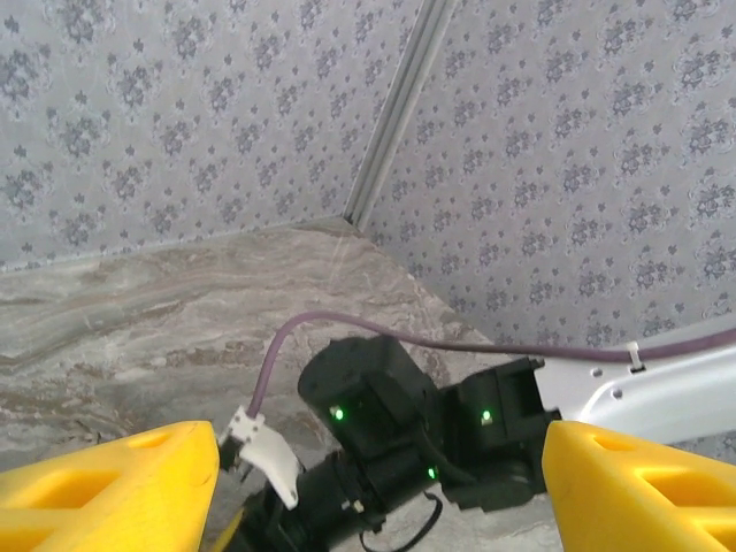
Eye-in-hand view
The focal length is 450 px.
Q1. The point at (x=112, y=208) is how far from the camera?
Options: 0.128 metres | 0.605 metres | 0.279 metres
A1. 0.605 metres

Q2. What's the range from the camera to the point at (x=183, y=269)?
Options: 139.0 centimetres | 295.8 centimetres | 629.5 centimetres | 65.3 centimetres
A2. 65.3 centimetres

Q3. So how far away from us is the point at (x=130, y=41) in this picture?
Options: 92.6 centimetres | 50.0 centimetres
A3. 50.0 centimetres

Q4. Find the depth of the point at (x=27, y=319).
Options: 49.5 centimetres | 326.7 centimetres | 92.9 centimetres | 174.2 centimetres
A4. 49.5 centimetres

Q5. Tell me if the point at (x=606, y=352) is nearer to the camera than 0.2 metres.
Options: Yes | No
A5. No

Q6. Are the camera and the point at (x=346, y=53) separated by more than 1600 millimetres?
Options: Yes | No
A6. No

